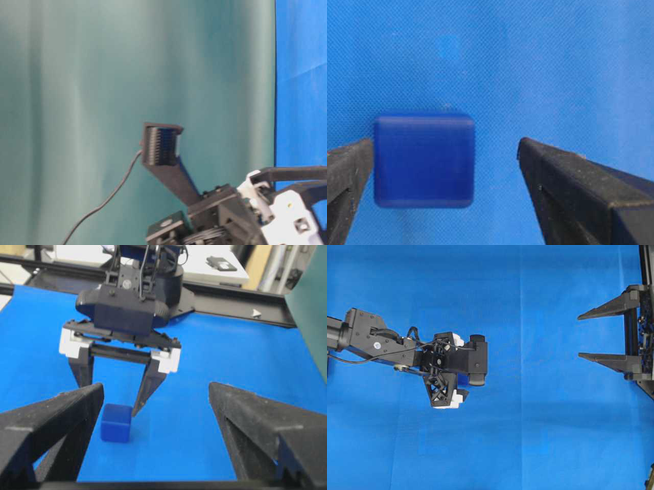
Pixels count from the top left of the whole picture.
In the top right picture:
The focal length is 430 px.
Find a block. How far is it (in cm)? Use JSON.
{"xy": [424, 160], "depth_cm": 16.5}
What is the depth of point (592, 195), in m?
0.100
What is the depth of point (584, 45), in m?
0.203
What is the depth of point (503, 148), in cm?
20.6
